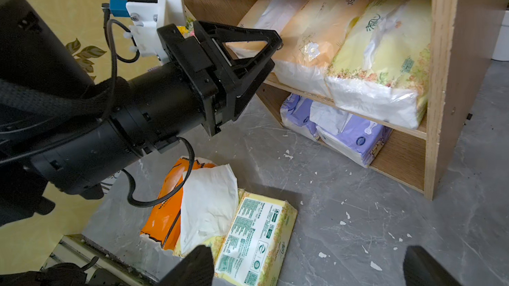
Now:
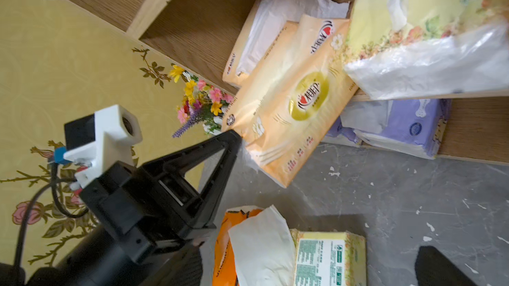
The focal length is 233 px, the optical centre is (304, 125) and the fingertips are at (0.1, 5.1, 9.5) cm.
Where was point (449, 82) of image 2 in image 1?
[382, 113]
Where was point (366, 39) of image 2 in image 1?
[345, 66]
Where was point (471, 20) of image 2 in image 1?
[402, 83]
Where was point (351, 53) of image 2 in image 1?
[333, 70]
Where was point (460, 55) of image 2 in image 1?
[391, 100]
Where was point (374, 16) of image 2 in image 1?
[354, 54]
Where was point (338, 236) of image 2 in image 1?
[278, 202]
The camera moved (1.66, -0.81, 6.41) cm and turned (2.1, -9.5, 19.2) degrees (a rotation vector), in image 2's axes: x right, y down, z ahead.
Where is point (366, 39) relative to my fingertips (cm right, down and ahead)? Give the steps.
Match in image 1: (345, 66)
Lens distortion: small
Corrected for the turn = (345, 66) rotated by (-2.1, 9.5, -19.2) degrees = (364, 56)
Disparity in y = 56 - 39 = 17 px
Pixels from centre = 56 - 125 = -69 px
Depth = (focal length · move down - pixels from centre · move ahead) / disparity = (233 · (-0.81) - (-69) · 6.41) / 17 = (-188.73 - (-442.29)) / 17 = 253.56 / 17 = 14.9 cm
Right of the camera ≈ 4.0 cm
Down from the camera ≈ -5.2 cm
From the fingertips = (right, down, depth) - fingertips = (4.0, -5.2, 14.9) - (0.1, 5.1, 9.5) = (3.9, -10.3, 5.4) cm
Between the fingers? no
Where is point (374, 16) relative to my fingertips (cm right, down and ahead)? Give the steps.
Match in image 1: (354, 54)
Lens distortion: small, but non-square pixels can throw off triangulation
Depth by eye ≈ 14.4 cm
Right of the camera ≈ 4.3 cm
Down from the camera ≈ -6.3 cm
From the fingertips = (right, down, depth) - fingertips = (4.3, -6.3, 14.4) - (0.1, 5.1, 9.5) = (4.2, -11.4, 4.9) cm
Between the fingers? no
